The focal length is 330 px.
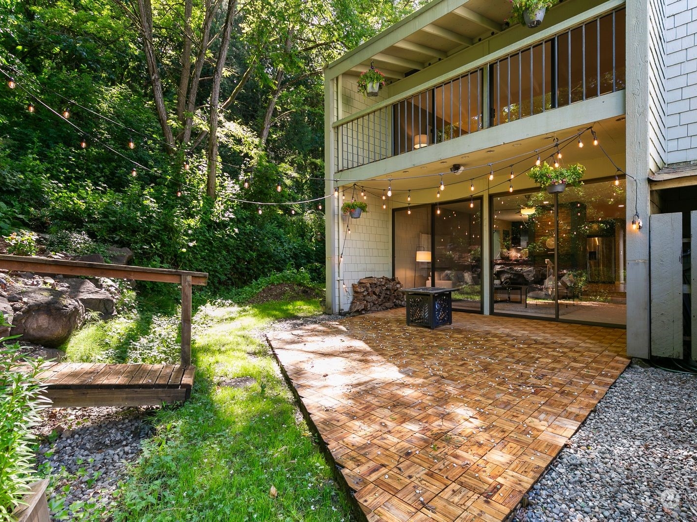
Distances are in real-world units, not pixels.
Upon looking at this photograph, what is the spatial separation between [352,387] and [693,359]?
3.74 m

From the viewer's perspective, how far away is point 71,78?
848cm

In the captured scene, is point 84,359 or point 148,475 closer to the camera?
point 148,475

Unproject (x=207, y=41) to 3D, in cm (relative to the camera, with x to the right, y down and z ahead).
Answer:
(-351, -554, 857)

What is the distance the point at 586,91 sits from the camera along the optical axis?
580 centimetres

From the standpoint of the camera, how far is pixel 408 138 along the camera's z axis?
8.20 meters

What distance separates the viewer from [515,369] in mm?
3615

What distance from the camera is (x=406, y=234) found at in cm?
854

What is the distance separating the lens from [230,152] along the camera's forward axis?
13.2 meters

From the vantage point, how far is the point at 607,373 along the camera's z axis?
3.42 meters

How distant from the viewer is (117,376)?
2.93 metres

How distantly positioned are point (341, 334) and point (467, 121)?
5.59 metres

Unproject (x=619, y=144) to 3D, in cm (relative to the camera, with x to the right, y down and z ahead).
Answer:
(429, -184, 503)

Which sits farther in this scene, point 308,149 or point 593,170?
point 308,149

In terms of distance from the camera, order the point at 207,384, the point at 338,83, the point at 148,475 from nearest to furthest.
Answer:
the point at 148,475 < the point at 207,384 < the point at 338,83

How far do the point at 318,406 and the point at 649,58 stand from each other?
17.7 ft

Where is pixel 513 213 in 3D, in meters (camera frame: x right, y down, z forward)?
(3.39, -0.98, 6.63)

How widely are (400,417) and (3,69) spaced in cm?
994

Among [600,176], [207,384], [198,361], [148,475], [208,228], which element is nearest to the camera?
[148,475]

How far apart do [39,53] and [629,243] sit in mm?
13447

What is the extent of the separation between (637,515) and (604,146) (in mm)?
5383

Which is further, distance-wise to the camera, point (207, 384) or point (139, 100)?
point (139, 100)

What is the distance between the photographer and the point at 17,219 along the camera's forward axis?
601 centimetres
